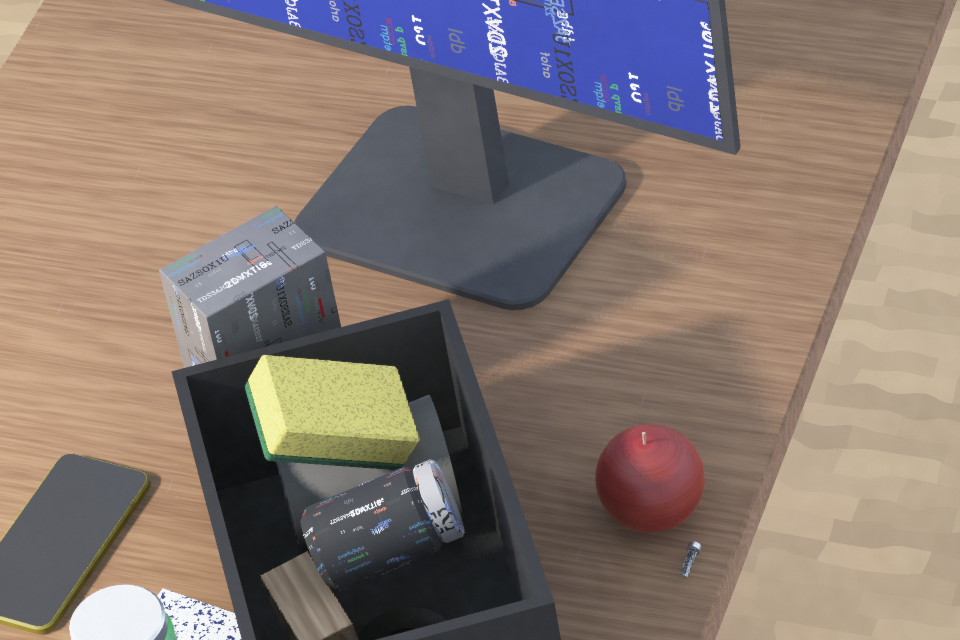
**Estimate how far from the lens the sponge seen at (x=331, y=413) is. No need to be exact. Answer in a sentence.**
The z-distance from the camera to the sponge seen at (x=331, y=413) is 2.6 m.

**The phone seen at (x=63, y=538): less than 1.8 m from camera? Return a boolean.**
False

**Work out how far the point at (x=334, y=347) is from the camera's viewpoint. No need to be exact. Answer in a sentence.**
The point at (x=334, y=347) lies at roughly 2.6 m from the camera.

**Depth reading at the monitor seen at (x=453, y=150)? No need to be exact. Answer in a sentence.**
The monitor seen at (x=453, y=150) sits 2.9 m from the camera.

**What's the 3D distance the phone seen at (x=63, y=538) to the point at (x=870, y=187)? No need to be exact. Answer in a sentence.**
Between the phone seen at (x=63, y=538) and the point at (x=870, y=187), the distance is 0.7 m.

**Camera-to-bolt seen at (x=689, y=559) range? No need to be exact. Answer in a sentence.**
The camera depth at the bolt seen at (x=689, y=559) is 2.6 m.

